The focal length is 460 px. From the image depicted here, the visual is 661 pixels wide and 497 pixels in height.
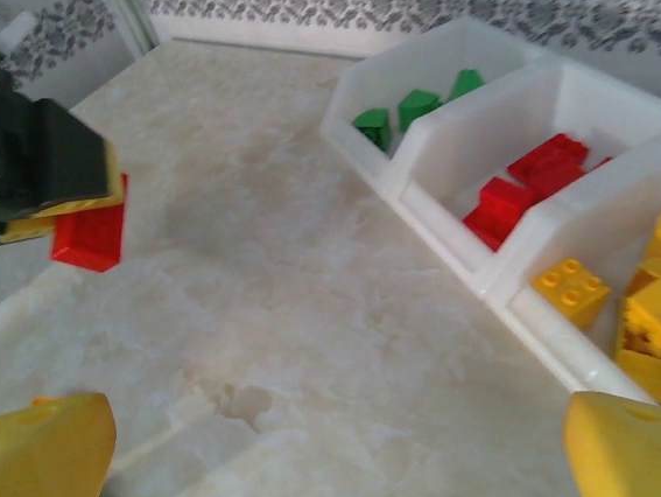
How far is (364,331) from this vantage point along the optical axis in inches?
13.09

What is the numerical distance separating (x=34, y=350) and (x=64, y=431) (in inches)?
14.52

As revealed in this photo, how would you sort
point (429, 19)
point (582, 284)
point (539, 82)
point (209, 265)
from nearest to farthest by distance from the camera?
point (582, 284), point (539, 82), point (209, 265), point (429, 19)

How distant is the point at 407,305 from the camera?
1.112 feet

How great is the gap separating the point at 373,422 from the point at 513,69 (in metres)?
0.328

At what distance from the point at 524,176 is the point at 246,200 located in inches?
9.99

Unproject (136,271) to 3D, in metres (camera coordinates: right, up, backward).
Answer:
(-0.176, -0.021, -0.418)

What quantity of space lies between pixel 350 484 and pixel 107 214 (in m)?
0.214

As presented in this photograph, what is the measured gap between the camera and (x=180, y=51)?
2.345ft

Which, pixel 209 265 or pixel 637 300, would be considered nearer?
pixel 637 300

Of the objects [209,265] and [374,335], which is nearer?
[374,335]

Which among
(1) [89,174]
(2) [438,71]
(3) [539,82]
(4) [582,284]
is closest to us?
(1) [89,174]

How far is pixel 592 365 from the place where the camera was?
0.242m

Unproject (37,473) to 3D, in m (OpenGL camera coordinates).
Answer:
(-0.046, -0.035, -0.072)

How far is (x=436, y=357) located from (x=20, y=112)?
0.272 metres

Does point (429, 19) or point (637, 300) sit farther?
point (429, 19)

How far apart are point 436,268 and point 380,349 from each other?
8.0 cm

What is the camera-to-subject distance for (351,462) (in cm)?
27.7

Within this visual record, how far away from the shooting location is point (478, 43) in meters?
0.435

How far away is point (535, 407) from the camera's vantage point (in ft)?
0.902

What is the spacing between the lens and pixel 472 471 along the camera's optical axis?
0.853ft

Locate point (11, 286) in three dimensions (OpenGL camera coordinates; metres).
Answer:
(-0.306, -0.036, -0.440)

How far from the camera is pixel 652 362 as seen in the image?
25.2 centimetres
